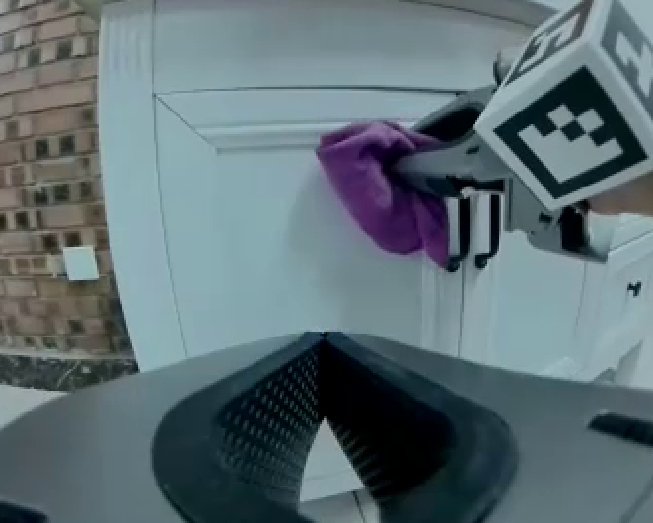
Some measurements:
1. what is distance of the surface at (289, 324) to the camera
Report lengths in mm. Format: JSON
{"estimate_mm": 282}
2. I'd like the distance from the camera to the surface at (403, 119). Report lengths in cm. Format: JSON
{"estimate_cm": 24.6}
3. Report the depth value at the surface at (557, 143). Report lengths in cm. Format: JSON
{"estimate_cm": 10.2}
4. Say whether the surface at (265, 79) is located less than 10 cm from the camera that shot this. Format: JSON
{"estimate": false}
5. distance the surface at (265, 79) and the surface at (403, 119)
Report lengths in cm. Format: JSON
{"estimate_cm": 12.9}
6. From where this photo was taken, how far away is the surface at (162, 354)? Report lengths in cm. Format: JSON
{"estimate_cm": 26.0}
